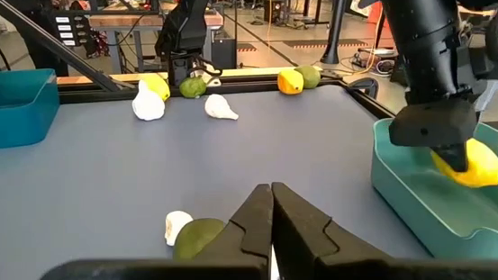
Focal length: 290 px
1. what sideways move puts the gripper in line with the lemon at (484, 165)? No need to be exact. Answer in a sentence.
To line the gripper up with the lemon at (484, 165), it needs to move 24 cm to the right.
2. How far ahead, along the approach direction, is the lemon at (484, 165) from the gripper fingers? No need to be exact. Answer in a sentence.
Ignoring sideways offset, the lemon at (484, 165) is ahead of the fingertips along the tool axis by 18 cm.
